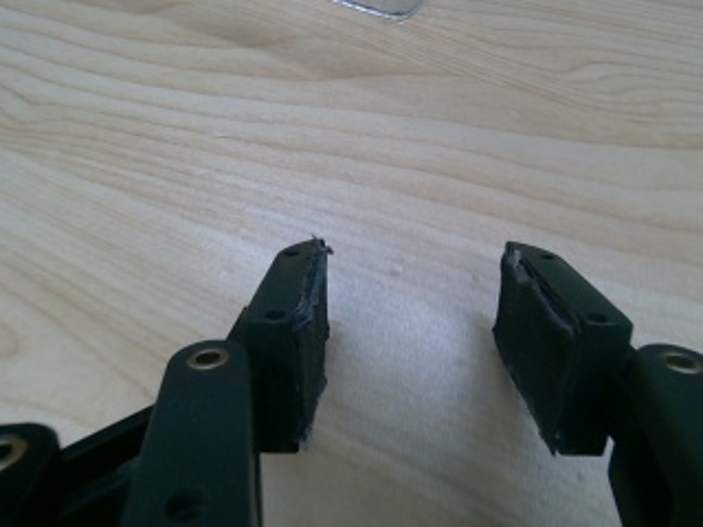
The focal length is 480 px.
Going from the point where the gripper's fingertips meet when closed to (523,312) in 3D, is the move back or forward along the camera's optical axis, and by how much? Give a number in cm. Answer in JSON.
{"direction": "back", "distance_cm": 2.9}

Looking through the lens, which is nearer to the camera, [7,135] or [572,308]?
[572,308]

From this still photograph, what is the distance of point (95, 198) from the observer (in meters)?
0.14

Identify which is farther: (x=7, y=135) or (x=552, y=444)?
(x=7, y=135)

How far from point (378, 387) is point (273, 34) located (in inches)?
5.24

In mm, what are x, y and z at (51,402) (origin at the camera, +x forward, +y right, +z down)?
(107, -66, 31)

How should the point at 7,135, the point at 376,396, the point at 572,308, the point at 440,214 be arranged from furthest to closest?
the point at 7,135 → the point at 440,214 → the point at 376,396 → the point at 572,308

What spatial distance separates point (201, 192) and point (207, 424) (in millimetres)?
92

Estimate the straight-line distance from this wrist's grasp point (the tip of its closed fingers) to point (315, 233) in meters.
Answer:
0.03

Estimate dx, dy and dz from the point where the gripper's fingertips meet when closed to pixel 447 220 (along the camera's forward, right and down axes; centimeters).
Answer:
(1.5, 1.1, -1.8)

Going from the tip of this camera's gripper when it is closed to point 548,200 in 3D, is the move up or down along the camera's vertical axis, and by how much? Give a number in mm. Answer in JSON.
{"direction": "up", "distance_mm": 24}

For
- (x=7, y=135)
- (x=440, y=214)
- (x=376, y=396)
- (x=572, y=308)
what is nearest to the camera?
(x=572, y=308)

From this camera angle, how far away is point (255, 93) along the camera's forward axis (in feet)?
0.51

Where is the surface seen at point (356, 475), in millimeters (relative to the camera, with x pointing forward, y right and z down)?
(96, 1, 43)

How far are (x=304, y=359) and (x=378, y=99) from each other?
104 millimetres

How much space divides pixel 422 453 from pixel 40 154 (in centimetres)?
13.8

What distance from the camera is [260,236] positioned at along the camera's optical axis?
127 millimetres

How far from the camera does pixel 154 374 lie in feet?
0.36

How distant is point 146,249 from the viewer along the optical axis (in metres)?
0.13

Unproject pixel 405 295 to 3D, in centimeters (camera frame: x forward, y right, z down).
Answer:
(11.6, 1.3, 0.8)

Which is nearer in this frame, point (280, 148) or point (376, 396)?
point (376, 396)

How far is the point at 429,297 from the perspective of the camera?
11.5 cm

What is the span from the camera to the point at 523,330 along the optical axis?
0.08 meters

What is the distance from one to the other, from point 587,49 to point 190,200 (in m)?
0.14

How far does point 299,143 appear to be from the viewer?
0.471 ft

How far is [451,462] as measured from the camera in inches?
3.79

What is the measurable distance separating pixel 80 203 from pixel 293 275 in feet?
0.28
